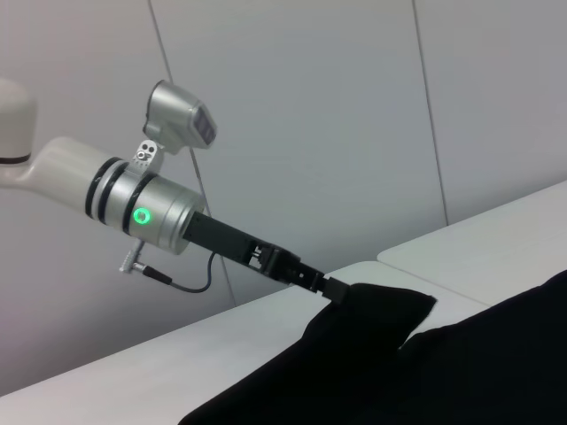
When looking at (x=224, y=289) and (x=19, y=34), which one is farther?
(x=224, y=289)

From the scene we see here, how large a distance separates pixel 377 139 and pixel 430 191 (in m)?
0.134

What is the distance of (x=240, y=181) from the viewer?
807 millimetres

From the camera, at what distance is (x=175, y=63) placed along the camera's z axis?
0.744 meters

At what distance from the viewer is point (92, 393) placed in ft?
1.979

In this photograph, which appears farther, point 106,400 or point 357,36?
point 357,36

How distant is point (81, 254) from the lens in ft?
2.511

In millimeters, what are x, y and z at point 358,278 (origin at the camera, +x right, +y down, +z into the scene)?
(98, 90, 750)

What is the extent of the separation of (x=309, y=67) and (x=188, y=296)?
39.0cm

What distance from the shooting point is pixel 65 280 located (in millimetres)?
763

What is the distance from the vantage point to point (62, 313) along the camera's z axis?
77.3cm

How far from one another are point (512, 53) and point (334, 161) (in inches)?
13.72

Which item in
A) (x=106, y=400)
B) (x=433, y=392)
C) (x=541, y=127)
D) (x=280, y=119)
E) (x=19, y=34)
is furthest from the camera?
(x=541, y=127)

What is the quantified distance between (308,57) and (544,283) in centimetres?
44.1

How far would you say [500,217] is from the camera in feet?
2.806

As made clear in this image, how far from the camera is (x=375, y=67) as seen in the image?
2.701ft

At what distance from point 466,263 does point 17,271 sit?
23.99 inches

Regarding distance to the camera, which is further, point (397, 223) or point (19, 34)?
point (397, 223)

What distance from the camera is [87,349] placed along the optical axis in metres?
0.793

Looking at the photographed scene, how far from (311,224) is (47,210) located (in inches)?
15.04

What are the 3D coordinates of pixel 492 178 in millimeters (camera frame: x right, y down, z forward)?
(350, -62, 930)

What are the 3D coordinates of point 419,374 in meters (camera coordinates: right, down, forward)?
(0.117, 0.144, 0.484)

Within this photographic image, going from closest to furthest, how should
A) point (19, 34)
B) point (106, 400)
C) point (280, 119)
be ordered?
point (106, 400), point (19, 34), point (280, 119)
